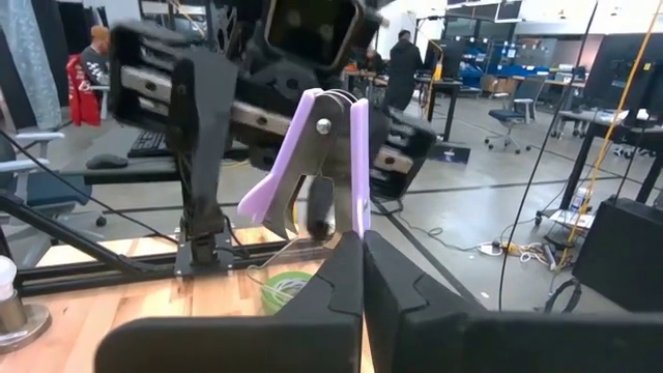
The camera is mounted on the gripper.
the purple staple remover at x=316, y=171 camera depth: 4.9 inches.
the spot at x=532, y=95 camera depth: 198.6 inches.
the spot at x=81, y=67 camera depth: 144.7 inches.
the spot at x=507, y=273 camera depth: 89.8 inches.
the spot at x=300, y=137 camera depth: 4.8 inches.
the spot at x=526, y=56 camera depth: 212.3 inches.
